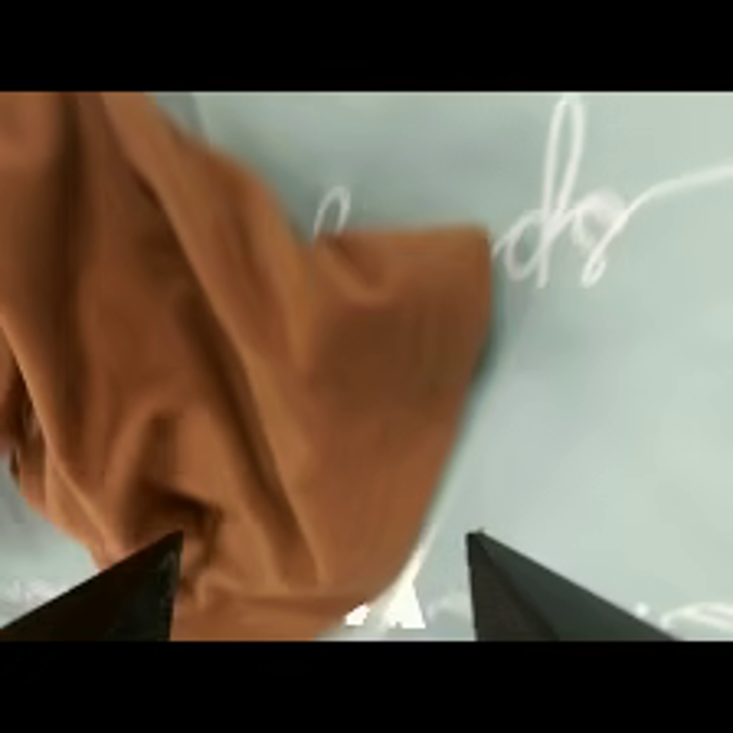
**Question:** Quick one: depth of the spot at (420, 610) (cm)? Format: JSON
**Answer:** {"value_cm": 25.6}

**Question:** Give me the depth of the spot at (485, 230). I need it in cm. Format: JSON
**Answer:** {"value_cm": 19.3}

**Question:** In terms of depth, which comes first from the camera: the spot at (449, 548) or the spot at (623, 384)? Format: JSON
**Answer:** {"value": "spot at (623, 384)"}

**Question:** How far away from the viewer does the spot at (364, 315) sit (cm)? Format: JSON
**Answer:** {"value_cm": 20.8}

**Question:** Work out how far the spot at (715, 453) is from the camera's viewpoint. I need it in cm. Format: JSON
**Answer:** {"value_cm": 18.8}

